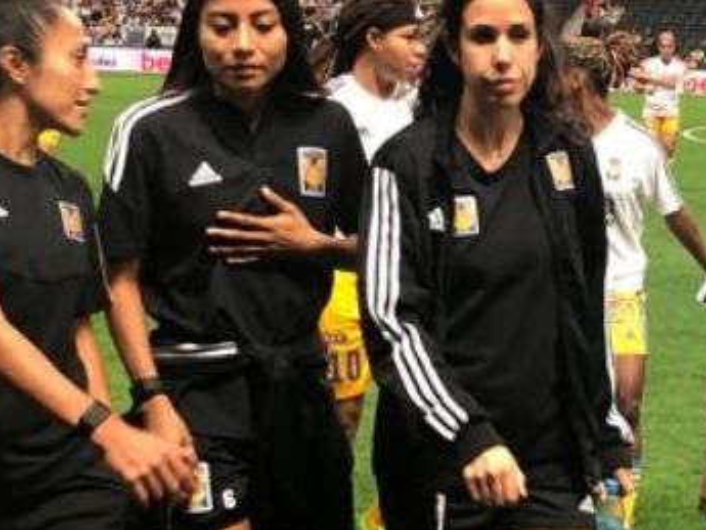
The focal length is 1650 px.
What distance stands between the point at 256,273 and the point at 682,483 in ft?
15.0

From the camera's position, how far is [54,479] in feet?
12.3

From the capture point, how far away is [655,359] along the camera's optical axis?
36.5ft

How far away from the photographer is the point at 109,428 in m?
3.54

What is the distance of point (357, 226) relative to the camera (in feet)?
14.1

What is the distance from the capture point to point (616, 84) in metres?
7.18

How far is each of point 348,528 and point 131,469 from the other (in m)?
1.00

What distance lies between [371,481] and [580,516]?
4.34 m

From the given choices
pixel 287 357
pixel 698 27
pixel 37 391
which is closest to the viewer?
pixel 37 391

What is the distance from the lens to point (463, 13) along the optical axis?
3.85m

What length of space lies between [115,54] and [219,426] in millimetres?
45661

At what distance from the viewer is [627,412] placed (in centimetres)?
651

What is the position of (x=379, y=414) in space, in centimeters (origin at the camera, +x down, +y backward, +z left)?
(37, -410, -7)

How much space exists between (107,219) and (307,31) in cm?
80

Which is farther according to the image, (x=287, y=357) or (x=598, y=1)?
(x=598, y=1)

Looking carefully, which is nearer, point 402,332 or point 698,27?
point 402,332

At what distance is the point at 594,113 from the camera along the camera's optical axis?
20.5ft

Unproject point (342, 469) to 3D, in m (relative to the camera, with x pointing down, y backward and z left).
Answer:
(0.52, -4.28, 0.02)

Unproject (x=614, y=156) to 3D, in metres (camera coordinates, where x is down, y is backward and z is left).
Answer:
(-0.44, -6.65, -1.06)

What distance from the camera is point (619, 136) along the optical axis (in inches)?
262

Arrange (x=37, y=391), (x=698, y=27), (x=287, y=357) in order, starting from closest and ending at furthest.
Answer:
(x=37, y=391) → (x=287, y=357) → (x=698, y=27)

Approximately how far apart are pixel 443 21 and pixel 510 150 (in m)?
0.36

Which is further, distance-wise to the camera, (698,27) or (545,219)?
(698,27)
